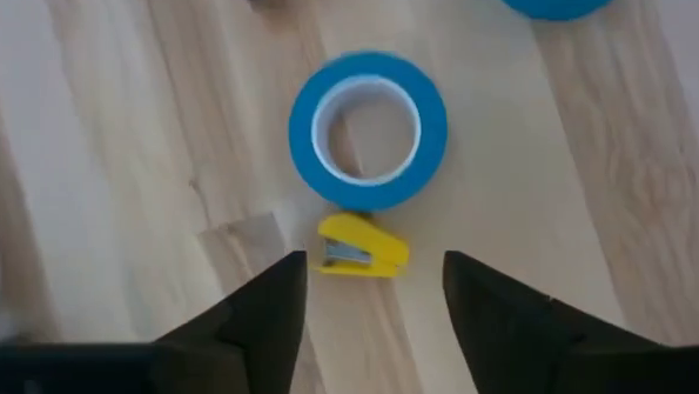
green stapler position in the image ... not visible
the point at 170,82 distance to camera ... 18 cm
